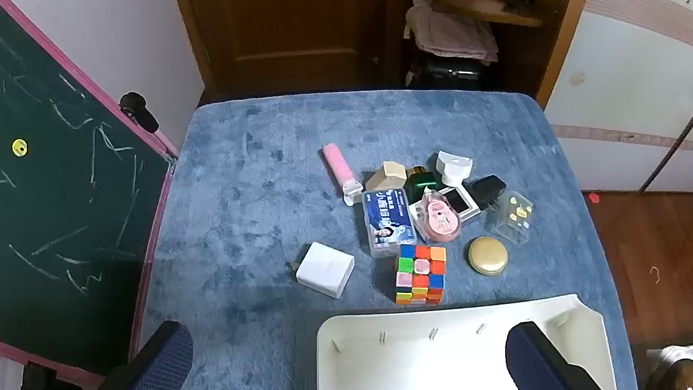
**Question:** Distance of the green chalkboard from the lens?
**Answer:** 44.2cm

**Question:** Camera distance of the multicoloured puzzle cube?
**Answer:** 39.6cm

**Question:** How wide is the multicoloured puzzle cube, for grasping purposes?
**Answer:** 5.3cm

